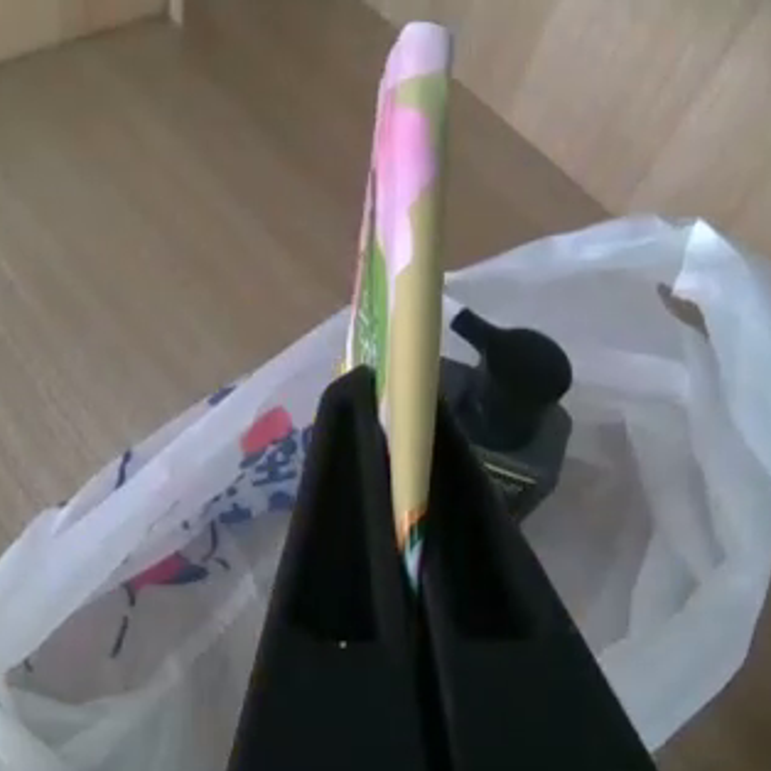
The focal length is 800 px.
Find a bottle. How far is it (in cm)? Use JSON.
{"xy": [504, 391], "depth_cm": 26.8}
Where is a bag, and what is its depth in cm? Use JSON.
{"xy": [25, 737], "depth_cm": 30.4}
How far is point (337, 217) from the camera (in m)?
0.434
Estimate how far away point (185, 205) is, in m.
0.429
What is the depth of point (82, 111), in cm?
45.3
